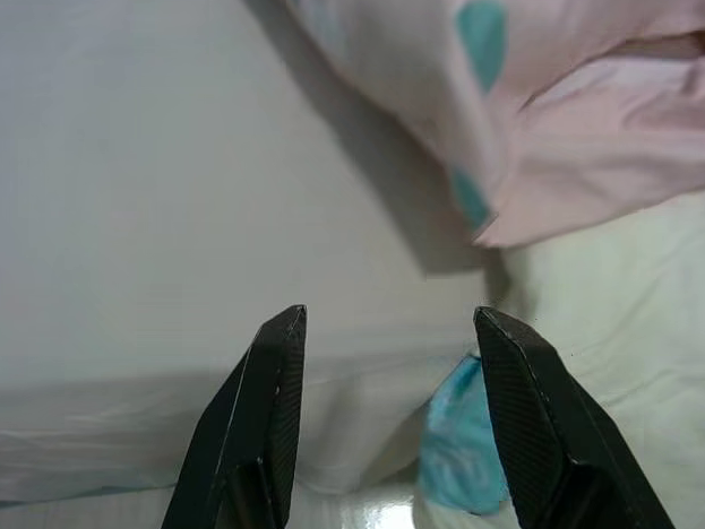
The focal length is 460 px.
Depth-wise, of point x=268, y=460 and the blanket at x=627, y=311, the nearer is point x=268, y=460.
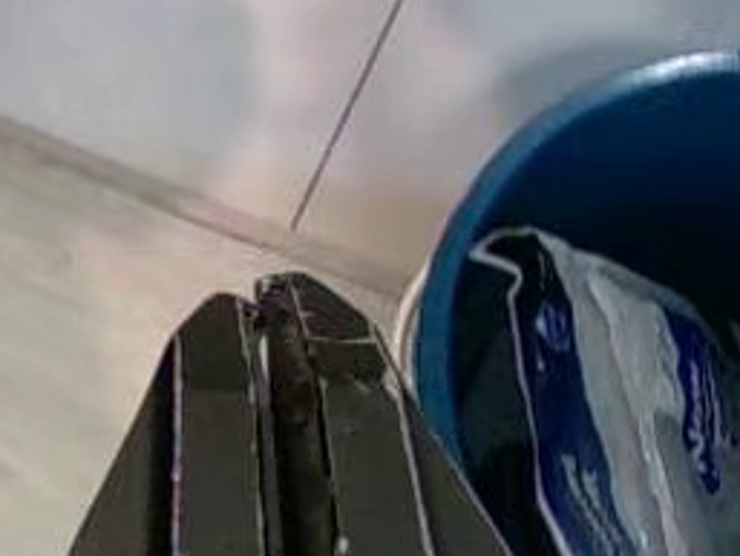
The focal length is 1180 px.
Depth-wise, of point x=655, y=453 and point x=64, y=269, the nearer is point x=655, y=453.
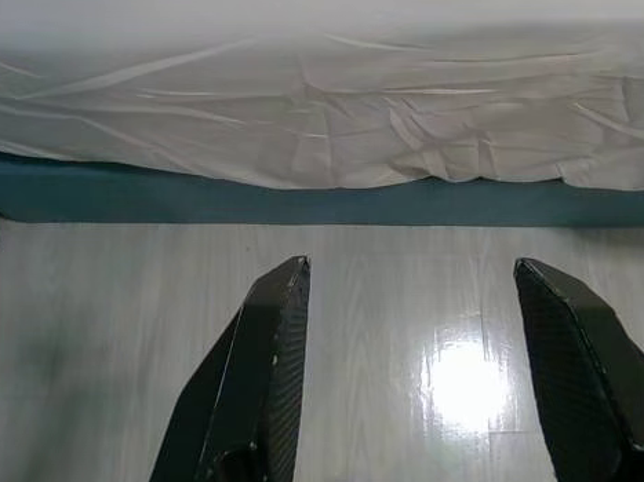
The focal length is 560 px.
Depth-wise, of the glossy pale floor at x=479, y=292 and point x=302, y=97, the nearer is point x=302, y=97.
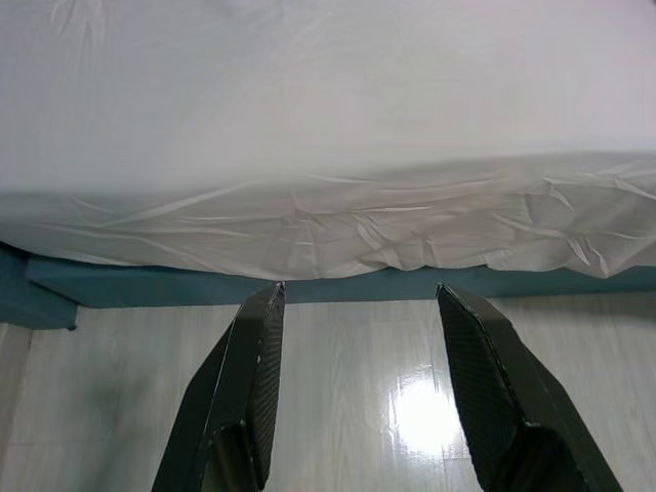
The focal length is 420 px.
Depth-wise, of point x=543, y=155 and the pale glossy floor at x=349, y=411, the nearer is point x=543, y=155.
